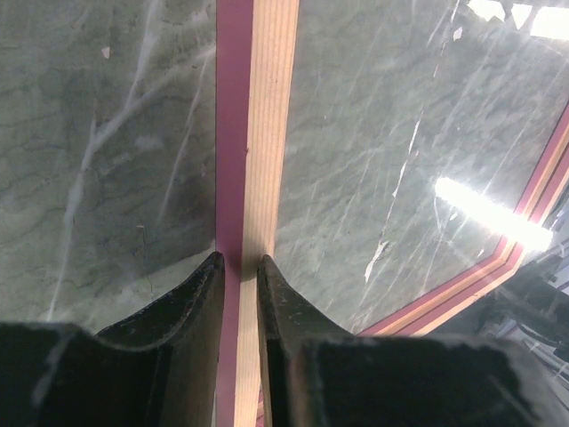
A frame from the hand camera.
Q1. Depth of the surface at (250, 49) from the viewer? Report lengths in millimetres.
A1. 115 mm.

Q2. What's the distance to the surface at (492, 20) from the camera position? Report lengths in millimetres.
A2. 203 mm.

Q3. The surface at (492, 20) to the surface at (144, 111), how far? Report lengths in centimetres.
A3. 18.5 cm.

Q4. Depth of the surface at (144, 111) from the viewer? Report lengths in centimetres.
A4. 11.4 cm.

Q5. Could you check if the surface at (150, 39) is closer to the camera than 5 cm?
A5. No.

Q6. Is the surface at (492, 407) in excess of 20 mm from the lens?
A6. Yes.

